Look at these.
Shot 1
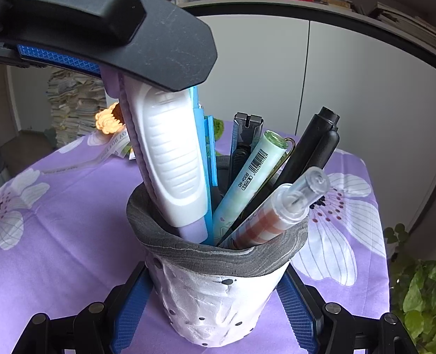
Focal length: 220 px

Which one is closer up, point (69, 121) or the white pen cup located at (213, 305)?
The white pen cup located at (213, 305)
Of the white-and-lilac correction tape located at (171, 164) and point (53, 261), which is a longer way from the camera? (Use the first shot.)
Point (53, 261)
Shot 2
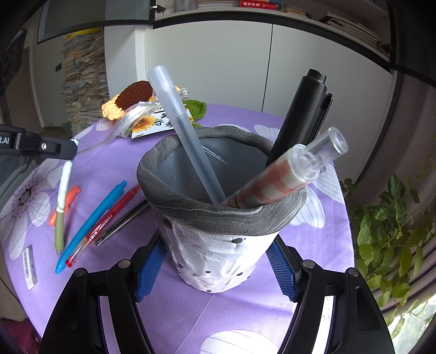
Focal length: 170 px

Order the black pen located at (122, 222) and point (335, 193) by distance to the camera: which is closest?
The black pen located at (122, 222)
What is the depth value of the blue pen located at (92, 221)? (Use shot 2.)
Roughly 0.14 m
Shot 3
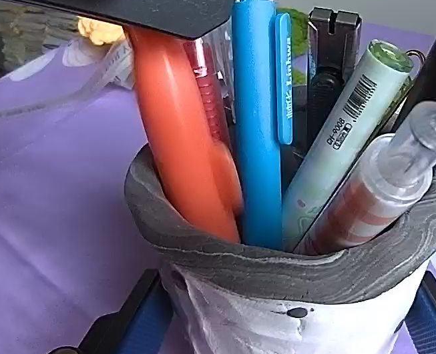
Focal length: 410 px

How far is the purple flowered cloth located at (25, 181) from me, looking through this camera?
Roughly 0.26 m
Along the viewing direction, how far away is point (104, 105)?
Roughly 0.33 m
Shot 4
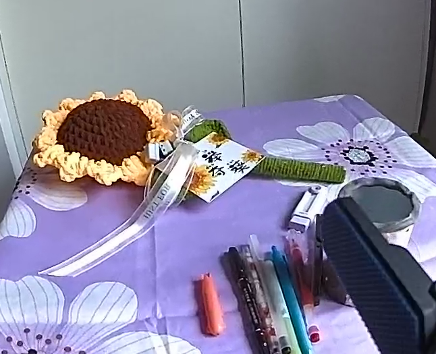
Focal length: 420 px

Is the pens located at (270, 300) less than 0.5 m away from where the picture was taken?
Yes
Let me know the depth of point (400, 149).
Roughly 0.58 m
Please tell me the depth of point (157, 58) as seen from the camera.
Roughly 0.84 m
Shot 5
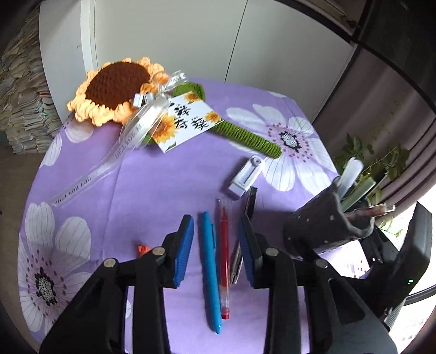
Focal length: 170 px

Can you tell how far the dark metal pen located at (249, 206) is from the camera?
Roughly 0.20 m
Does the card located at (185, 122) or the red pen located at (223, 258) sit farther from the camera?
The card
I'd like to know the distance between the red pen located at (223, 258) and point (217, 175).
Roughly 0.11 m
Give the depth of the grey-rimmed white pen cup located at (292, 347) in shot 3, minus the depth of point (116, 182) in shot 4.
-0.47 m
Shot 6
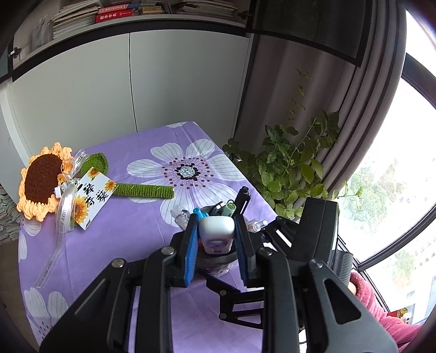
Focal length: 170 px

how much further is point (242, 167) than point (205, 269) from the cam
Roughly 0.50 m
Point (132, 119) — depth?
Roughly 0.58 m
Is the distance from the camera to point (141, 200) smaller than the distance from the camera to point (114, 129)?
Yes
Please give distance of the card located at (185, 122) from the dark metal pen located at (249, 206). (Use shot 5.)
Roughly 0.15 m
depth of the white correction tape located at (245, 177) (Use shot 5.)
Roughly 0.22 m
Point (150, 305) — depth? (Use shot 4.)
Roughly 0.37 m
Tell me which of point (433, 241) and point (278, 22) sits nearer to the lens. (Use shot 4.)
Point (433, 241)
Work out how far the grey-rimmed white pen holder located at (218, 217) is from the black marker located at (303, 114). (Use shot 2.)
Roughly 0.05 m
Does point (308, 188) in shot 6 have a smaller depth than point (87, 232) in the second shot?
No
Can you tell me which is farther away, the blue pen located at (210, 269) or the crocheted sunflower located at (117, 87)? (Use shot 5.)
The crocheted sunflower
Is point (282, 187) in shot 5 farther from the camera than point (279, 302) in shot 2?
Yes
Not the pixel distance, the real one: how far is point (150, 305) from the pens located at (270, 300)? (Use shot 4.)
Roughly 0.11 m
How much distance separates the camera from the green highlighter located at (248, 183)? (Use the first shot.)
Roughly 0.08 m
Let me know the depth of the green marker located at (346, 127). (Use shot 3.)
Roughly 0.08 m
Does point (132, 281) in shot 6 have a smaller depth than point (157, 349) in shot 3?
Yes
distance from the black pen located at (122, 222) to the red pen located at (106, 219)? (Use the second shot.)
Roughly 0.02 m
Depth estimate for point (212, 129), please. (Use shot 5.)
Roughly 0.26 m
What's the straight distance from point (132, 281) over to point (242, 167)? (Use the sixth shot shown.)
Roughly 0.63 m
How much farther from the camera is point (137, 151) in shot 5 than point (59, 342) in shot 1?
0.18 m
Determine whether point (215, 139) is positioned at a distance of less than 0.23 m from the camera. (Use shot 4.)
No
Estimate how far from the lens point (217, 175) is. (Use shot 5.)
Roughly 0.23 m
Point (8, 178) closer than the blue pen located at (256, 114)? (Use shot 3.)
No
